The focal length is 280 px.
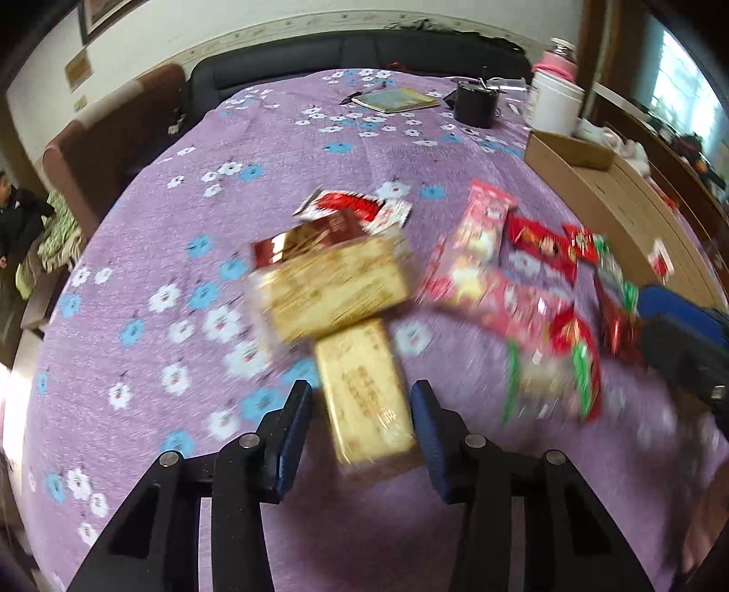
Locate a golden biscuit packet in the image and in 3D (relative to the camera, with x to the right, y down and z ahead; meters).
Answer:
[365, 392], at (0.002, 0.033, 0.116)

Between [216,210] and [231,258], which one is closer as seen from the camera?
[231,258]

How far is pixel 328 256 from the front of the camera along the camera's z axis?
0.436 feet

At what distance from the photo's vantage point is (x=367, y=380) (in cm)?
11.8

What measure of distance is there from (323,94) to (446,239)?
0.386 metres

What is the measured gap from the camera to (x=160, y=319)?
0.147m

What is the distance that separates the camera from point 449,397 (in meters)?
0.124

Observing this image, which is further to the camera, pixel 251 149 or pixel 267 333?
pixel 251 149

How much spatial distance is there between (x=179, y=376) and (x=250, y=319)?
0.176ft

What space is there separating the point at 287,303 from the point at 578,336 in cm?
14.8

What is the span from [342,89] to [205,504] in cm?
55.1

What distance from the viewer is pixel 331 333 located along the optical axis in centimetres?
12.9

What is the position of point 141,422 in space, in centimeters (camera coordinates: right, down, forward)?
(-12.5, 6.2, 11.4)

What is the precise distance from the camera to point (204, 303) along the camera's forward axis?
0.506ft

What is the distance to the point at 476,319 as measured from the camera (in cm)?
13.5

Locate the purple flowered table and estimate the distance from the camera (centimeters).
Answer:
[160,219], 20.0 centimeters

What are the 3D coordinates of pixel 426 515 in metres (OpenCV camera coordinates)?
(0.029, 0.087, 0.096)

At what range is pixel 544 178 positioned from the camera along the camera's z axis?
21.0 cm

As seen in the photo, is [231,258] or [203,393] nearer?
[203,393]
